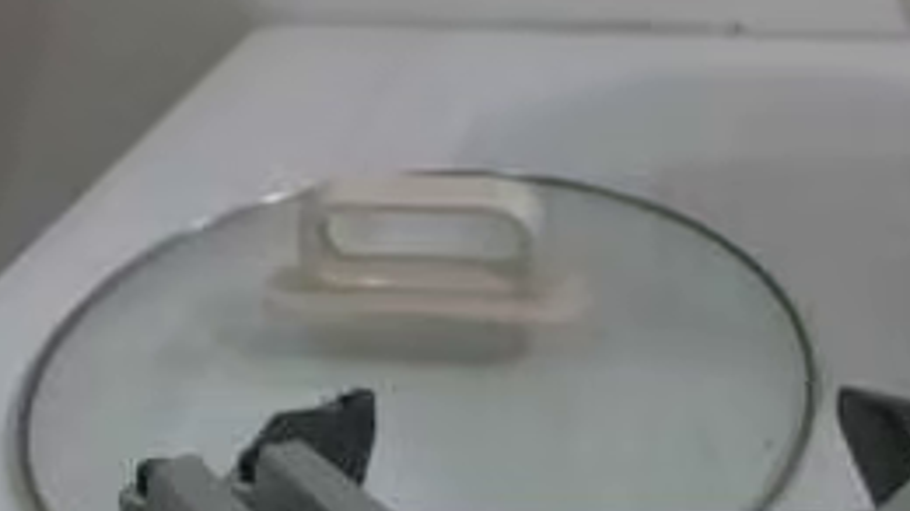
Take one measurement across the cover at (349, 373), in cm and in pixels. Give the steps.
True size ≈ 28.8 cm
Edge pixels: (12, 422), (795, 309)
Apparent size = √((795 − 12)² + (422 − 309)²) = 791 px
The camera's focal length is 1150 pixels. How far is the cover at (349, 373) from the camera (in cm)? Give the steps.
Distance from the camera = focal length × true size / apparent size = 1150 × 28.8 / 791 = 41.9 cm
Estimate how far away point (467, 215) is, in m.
0.421
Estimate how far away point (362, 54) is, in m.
0.729
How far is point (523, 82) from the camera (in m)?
0.684
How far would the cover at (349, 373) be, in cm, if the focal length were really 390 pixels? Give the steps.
Distance from the camera = focal length × true size / apparent size = 390 × 28.8 / 791 = 14.2 cm
